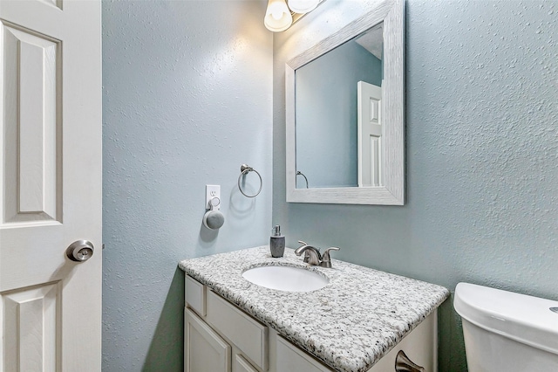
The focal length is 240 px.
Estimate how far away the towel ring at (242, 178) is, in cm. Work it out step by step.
Edges: (247, 164), (247, 197)
Real size ≈ 17.8 cm
Size in pixels = 197 − 164 = 33 px
Depth = focal length × real size ÷ size in pixels = 240 × 17.8 ÷ 33 = 129.5 cm
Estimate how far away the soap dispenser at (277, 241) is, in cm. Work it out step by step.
Edges: (277, 224), (277, 257)
Real size ≈ 15.6 cm
Size in pixels = 257 − 224 = 33 px
Depth = focal length × real size ÷ size in pixels = 240 × 15.6 ÷ 33 = 113.5 cm
